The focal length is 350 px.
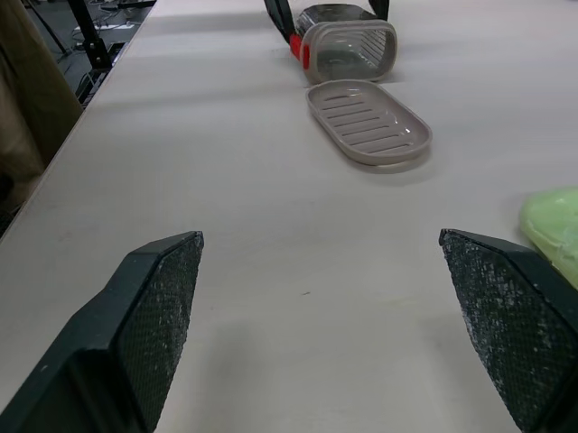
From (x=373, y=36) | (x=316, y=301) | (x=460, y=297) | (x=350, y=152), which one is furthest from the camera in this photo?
(x=373, y=36)

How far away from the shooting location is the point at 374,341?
0.130 meters

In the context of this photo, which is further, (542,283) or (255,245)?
(255,245)

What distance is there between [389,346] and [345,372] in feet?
0.061

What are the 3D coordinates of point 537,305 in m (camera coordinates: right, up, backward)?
(0.045, -0.016, -0.064)

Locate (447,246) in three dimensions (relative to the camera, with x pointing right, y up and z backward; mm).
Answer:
(46, -8, -102)

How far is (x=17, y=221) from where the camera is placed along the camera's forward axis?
0.201m

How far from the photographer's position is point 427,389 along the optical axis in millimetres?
114

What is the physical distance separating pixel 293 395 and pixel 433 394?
0.045 m

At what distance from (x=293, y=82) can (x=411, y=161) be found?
158 millimetres

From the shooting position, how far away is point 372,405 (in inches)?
4.50

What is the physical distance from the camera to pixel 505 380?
7.4cm

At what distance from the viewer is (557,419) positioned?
62mm

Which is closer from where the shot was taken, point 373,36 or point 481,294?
point 481,294

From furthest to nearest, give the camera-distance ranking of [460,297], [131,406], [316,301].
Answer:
[316,301] > [460,297] > [131,406]

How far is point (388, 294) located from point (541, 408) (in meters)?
0.081

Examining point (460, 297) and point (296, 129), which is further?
point (296, 129)

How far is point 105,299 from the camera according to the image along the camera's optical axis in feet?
0.209

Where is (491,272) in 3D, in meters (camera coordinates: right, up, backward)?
(0.045, -0.012, -0.078)

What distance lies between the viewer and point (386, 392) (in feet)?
0.381

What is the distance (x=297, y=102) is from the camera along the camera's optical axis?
0.983ft

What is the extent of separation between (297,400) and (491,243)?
0.079m

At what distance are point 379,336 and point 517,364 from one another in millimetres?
64
